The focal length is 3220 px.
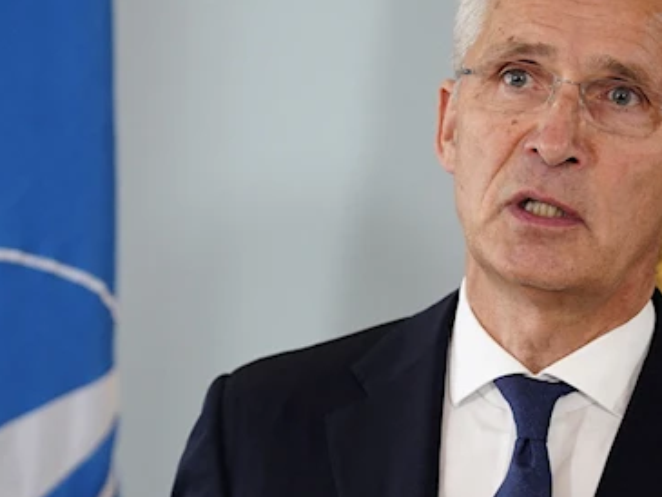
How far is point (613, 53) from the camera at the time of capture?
3677 mm

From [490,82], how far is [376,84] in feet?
4.62

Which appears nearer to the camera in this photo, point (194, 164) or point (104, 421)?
point (104, 421)

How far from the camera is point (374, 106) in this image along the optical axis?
5.19 m

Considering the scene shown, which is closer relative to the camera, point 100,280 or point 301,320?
point 100,280

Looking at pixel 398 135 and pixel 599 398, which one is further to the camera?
pixel 398 135

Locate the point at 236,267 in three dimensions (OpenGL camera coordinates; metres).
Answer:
(-0.15, -0.03, -5.20)

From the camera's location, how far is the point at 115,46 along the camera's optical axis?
485 centimetres

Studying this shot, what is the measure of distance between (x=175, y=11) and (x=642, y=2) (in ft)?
5.31

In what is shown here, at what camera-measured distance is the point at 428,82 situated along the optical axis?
17.1 feet

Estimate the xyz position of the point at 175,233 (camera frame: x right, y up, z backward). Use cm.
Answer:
(-25, 2, -522)

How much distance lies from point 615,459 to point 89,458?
1.03 meters

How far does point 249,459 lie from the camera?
378cm

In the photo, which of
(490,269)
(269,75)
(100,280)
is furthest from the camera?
(269,75)

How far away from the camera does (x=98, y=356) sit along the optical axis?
4392 millimetres

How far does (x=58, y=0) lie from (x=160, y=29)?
0.83 meters

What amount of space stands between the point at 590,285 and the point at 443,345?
29 cm

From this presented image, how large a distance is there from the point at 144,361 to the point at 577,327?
1.62m

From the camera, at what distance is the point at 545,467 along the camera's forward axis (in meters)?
3.55

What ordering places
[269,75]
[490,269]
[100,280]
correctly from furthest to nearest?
1. [269,75]
2. [100,280]
3. [490,269]

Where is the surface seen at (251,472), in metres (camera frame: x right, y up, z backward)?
(-0.09, -0.26, -3.76)

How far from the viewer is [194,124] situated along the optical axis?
5213 millimetres

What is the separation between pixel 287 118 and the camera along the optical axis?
519 centimetres
